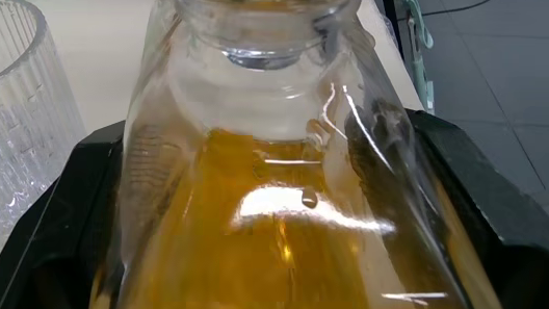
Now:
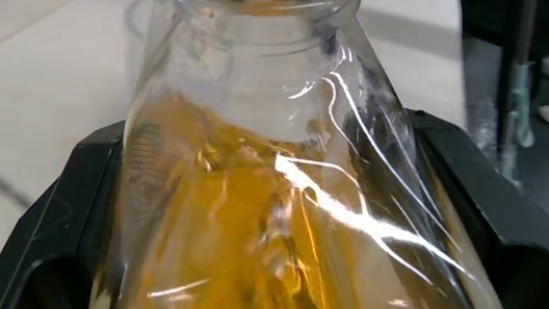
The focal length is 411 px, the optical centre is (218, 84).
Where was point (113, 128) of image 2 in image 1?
on the gripper
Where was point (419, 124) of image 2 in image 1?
on the gripper
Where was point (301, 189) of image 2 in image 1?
moved
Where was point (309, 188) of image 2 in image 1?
moved
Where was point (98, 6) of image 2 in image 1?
out of view
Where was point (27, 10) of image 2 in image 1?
out of view
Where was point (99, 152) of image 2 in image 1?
on the gripper
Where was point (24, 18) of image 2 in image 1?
out of view
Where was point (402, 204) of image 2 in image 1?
on the gripper
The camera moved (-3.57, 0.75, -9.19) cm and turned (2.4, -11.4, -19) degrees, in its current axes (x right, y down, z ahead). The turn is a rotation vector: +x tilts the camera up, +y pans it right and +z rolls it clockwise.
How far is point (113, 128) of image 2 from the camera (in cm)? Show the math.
Match in image 1: it moves with the camera, so can't triangulate
Depth ≈ 8.1 cm
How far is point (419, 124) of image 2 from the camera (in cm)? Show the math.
Match in image 1: it moves with the camera, so can't triangulate
Depth ≈ 7.6 cm
